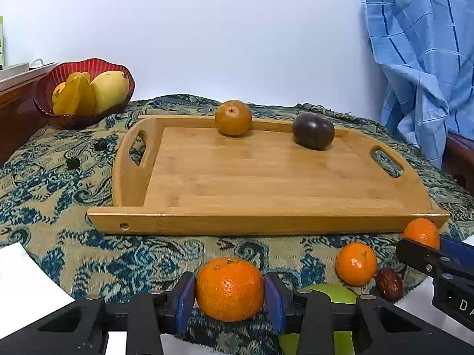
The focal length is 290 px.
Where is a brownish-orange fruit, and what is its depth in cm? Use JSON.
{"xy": [233, 117], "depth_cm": 39.6}
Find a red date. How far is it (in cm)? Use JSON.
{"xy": [390, 282], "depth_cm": 21.2}
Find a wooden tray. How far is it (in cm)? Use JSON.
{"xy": [264, 224], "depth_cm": 24.9}
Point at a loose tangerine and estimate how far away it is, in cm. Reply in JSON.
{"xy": [355, 264], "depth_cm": 21.7}
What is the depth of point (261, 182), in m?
0.322
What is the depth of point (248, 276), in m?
0.141
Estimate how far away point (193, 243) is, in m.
0.239
